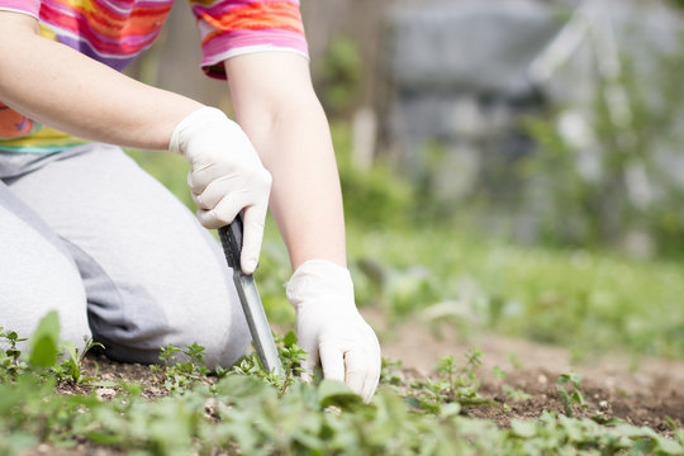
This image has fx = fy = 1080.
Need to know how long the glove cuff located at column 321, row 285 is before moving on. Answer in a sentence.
It measures roughly 76 mm.
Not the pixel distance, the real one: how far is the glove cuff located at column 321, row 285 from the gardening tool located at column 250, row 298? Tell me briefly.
Estimated: 93 mm.
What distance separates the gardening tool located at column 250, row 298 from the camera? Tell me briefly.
1186 mm from the camera.
